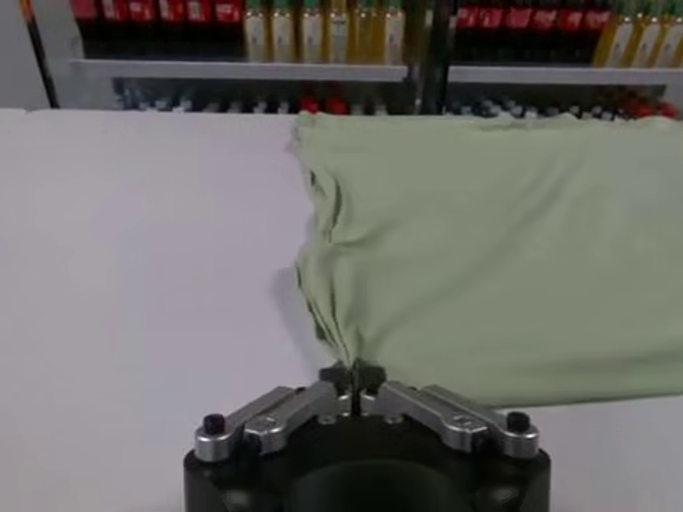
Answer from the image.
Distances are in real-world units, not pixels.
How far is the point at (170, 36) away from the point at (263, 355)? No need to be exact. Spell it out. one hundred sixteen centimetres
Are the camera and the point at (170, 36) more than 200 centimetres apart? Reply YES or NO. NO
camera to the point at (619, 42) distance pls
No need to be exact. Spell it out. one hundred twenty-five centimetres
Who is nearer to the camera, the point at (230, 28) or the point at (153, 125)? the point at (153, 125)
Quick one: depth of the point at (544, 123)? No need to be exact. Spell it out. fifty-eight centimetres
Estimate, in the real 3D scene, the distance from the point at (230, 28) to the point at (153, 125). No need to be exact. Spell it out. seventy-six centimetres
